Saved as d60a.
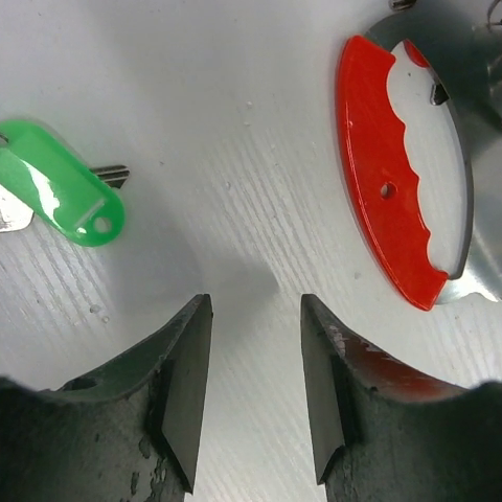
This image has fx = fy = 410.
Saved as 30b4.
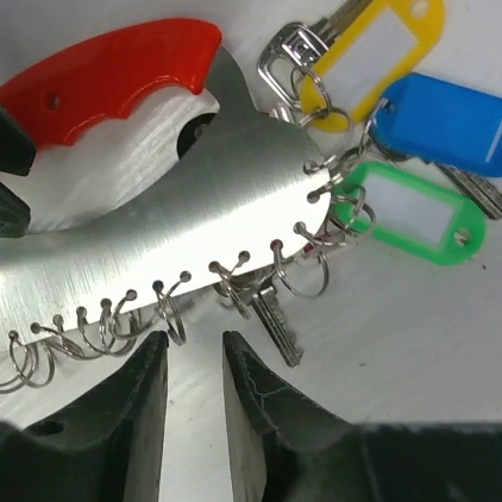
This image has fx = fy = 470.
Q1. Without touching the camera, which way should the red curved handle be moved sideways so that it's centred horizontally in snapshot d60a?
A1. left

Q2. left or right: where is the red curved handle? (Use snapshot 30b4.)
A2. left

